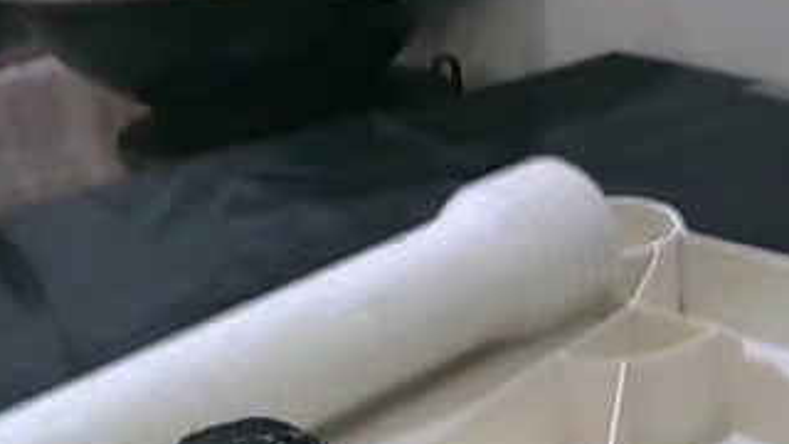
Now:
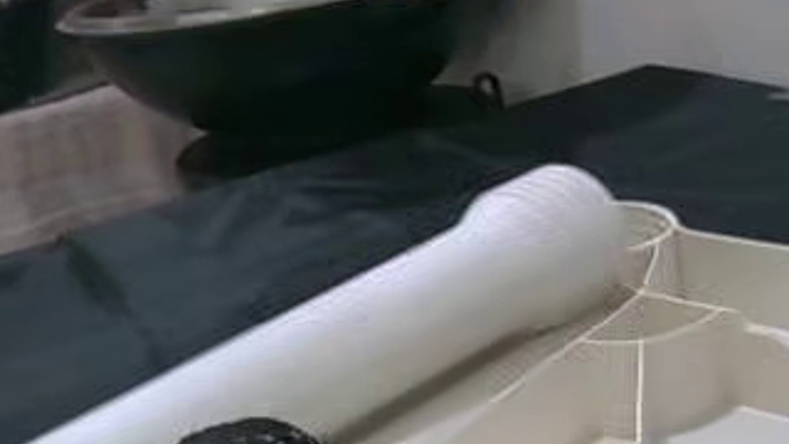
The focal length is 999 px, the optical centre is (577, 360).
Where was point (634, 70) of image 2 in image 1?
[600, 57]
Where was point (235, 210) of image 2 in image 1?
[175, 196]
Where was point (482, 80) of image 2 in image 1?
[441, 62]
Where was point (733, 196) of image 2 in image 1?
[702, 194]
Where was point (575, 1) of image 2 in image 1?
out of view
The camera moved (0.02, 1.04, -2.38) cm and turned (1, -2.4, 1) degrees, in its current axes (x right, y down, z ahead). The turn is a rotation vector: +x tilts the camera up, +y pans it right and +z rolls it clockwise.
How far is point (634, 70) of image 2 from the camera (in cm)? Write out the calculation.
Match in image 1: (600, 57)
Lens distortion: small
With the camera's turn undone = (600, 57) rotated by (-1, 2.4, -1) degrees = (637, 75)
Shift in y = 75 - 70 = 5 px, too small to triangulate
Estimated depth: about 74.4 cm
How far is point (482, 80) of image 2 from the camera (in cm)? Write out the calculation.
Match in image 1: (441, 62)
Lens distortion: small
With the camera's turn undone = (441, 62) rotated by (-1, 2.4, -1) degrees = (479, 84)
Shift in y = 84 - 80 = 4 px, too small to triangulate
Estimated depth: about 79.6 cm
